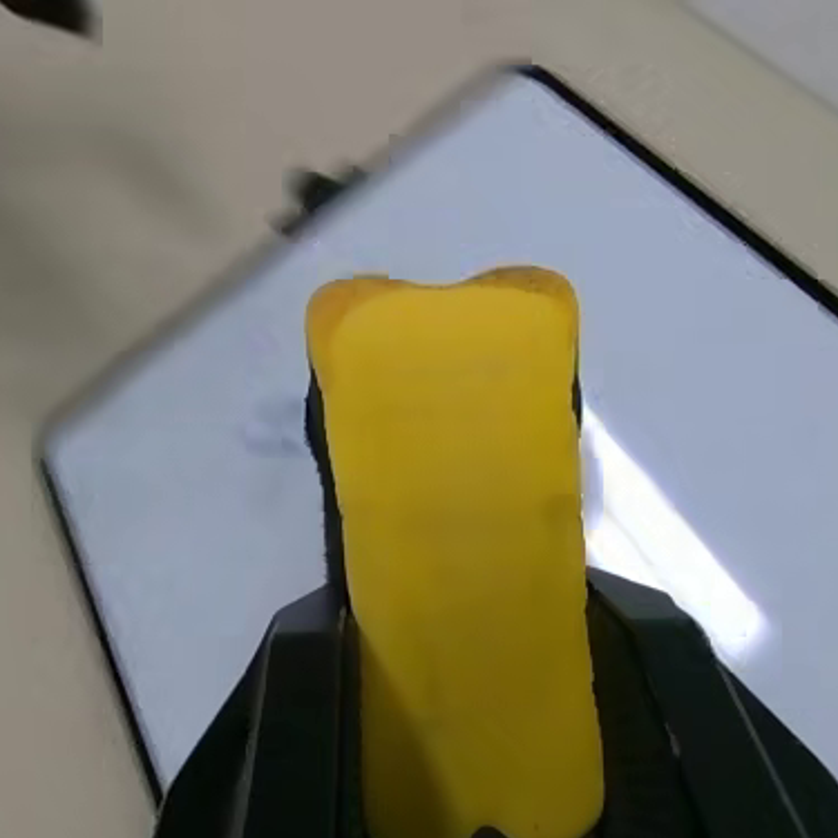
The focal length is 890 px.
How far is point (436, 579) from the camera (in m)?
0.08
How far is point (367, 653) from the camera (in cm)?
8.2
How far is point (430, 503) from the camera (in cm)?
8.5
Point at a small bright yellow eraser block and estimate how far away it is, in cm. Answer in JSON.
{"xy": [445, 383], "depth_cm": 8.8}
